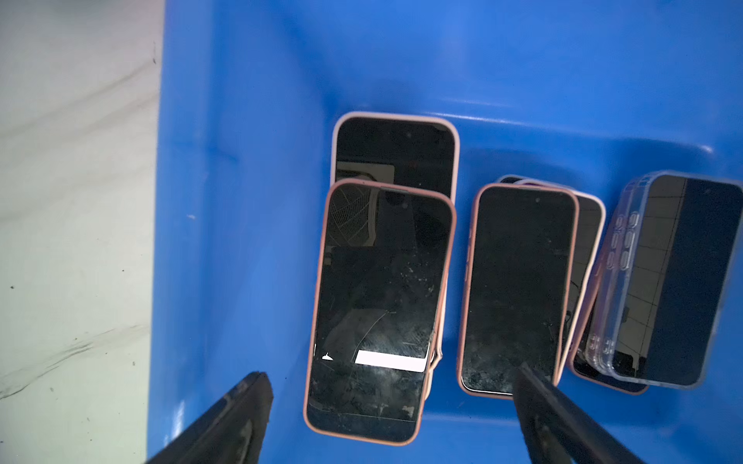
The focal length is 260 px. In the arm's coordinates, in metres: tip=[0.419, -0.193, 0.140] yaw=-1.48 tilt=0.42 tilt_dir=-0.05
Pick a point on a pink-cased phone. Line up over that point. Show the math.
Pink-cased phone: pixel (377, 313)
Where the gripper would land: (375, 319)
Gap right in the image ≈ 0.002 m
Gap up in the image ≈ 0.004 m
Image right, in the arm's axes = (cos(yaw), sin(yaw)) = (cos(-1.48), sin(-1.48)) = (0.091, -0.996)
Image up, in the arm's axes = (-sin(yaw), cos(yaw)) = (0.996, 0.091)
Move = gap right × image right + gap up × image up = 0.002 × (0.091, -0.996) + 0.004 × (0.996, 0.091) = (0.004, -0.002) m
Target = tip + move = (0.419, -0.193) + (0.004, -0.002) = (0.423, -0.195) m
Length of the move = √(0.004² + (-0.002)²) = 0.004 m
Lined up before the move (within 0.02 m)? 0.004 < 0.02, so yes
